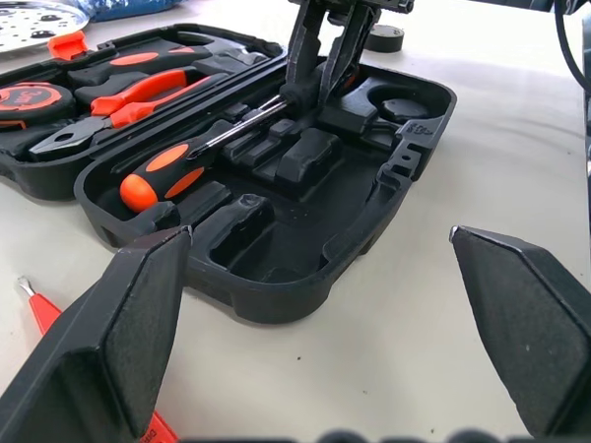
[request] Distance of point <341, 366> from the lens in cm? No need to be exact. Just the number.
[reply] 15
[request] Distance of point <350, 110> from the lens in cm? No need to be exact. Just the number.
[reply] 26
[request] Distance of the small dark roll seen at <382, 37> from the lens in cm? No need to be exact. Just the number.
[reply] 42
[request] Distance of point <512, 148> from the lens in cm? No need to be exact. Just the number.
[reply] 29
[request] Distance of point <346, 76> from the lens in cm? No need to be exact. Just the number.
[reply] 28
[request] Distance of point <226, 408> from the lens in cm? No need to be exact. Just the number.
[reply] 14
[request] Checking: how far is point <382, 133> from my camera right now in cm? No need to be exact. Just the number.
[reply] 26
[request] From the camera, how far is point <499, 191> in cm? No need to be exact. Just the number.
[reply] 25
